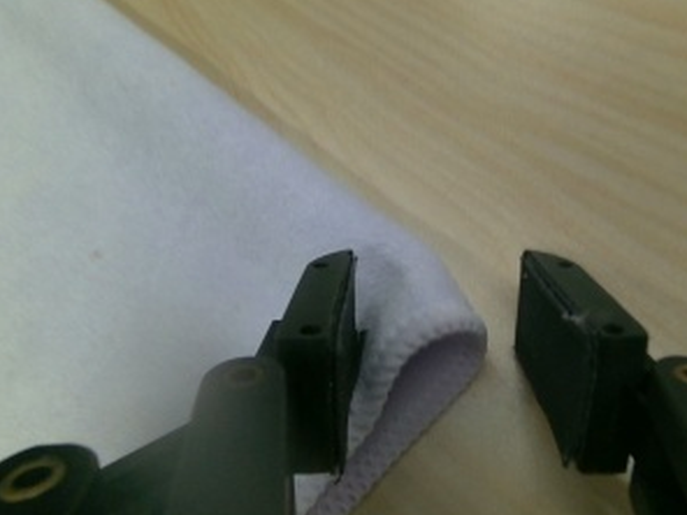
[request] depth from camera for the spot at (240, 45)
(Unit: inches)
[reply] 7.0 in
[request] In terms of distance from the camera, does the spot at (653, 207) exceed the spot at (400, 325)? (Y/N)
[reply] Y
[request] please estimate depth for the spot at (302, 472)
(Unit: inches)
[reply] 3.0 in
[request] camera to the spot at (365, 142) distance pls
(Unit: inches)
[reply] 5.7 in
[request] If you measured straight from the spot at (140, 52) to the spot at (240, 45) with a ruler, what would you get? (Unit: inches)
[reply] 1.5 in
[request] Any idea how far the spot at (653, 207) is from the spot at (400, 325)? (Unit: inches)
[reply] 2.9 in
